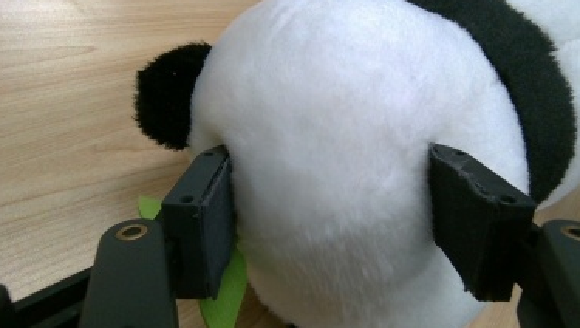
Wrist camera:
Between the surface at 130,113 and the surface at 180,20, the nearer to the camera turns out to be the surface at 130,113.
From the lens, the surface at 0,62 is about 149 millimetres away.
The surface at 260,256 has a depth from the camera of 97 millimetres.
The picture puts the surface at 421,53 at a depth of 91 millimetres.
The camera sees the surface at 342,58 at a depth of 85 millimetres.
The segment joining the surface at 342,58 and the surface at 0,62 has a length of 155 millimetres.
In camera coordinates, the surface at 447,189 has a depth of 81 millimetres.
